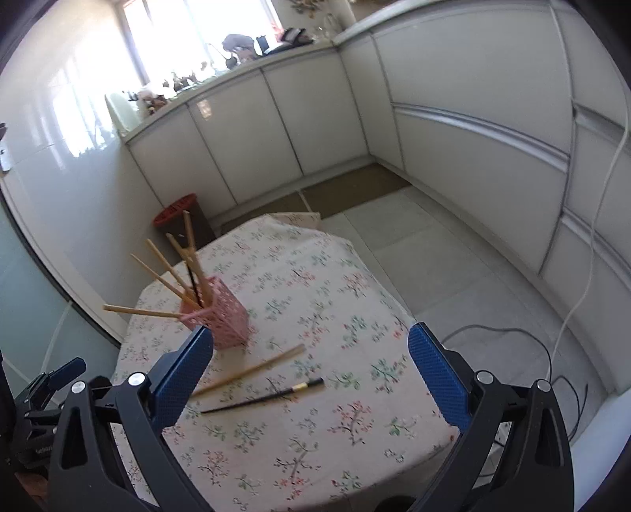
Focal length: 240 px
<question>Let me check the distance from the loose wooden chopstick near (249, 370) to the flowered tablecloth near (315, 433). In millimetres, please.</question>
<answer>141 millimetres</answer>
<question>From the camera, how far is the red-lined waste bin near (177, 220) in millimetres?</question>
<answer>973 millimetres</answer>
<question>Is the loose wooden chopstick near (249, 370) at less than 170 millimetres from the camera? (Y/N)</question>
<answer>N</answer>
<question>How much further away from here is the spot at (175, 168) than the spot at (307, 464) in millimetres?</question>
<answer>872 millimetres</answer>
<question>How long would a straight line from the red-lined waste bin near (177, 220) to the tiled floor near (453, 256) be in millimetres?</question>
<answer>1112 millimetres</answer>
<question>For this image, determine the depth of the flowered tablecloth near (315, 433). In millimetres, please.</question>
<answer>239 millimetres</answer>
